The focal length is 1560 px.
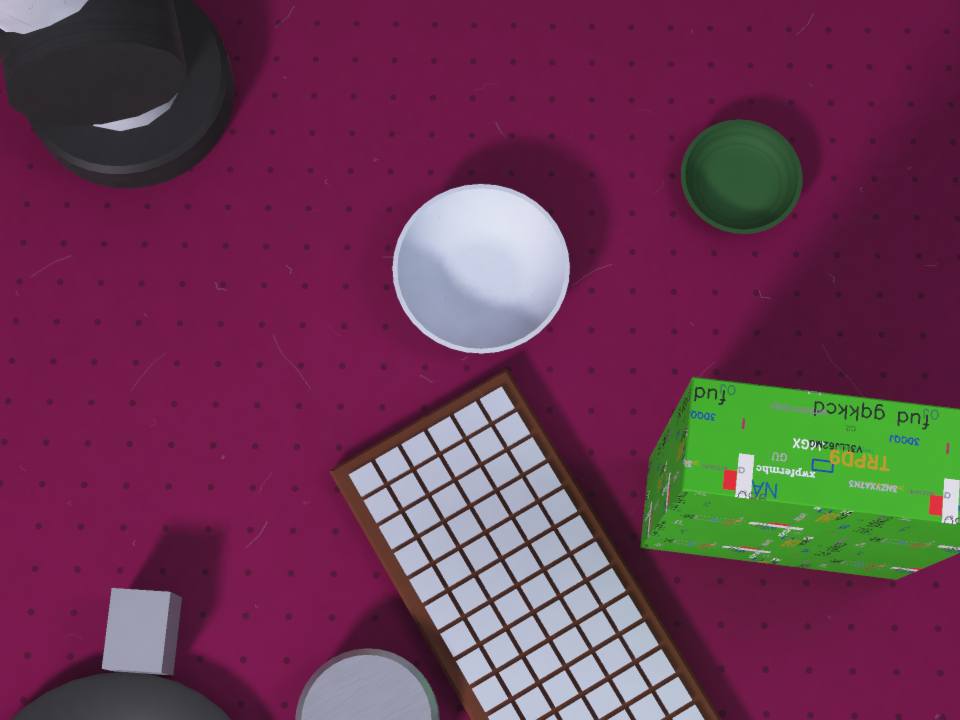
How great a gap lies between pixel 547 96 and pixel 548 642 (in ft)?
1.196

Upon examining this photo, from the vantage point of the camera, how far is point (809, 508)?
0.763 meters

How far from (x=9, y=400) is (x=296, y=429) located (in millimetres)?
187

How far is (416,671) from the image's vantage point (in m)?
0.926

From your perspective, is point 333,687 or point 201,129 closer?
point 333,687

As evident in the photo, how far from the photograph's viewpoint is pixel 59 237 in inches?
40.49

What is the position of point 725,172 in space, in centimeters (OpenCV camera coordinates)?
(16.3, -12.4, 103.1)

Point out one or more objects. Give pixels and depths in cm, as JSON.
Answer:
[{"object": "keyboard", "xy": [514, 569], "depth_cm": 95.6}, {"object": "block", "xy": [142, 631], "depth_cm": 93.0}]

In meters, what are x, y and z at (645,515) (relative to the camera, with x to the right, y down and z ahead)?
(0.103, 0.096, 0.965)

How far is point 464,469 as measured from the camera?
3.186 ft

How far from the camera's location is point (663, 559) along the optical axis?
973 millimetres

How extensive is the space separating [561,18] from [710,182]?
15.5cm

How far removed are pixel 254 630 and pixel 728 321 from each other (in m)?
0.361

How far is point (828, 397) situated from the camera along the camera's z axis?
768 mm

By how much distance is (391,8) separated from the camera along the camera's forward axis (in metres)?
1.067

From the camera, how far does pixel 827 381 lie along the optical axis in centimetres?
100.0
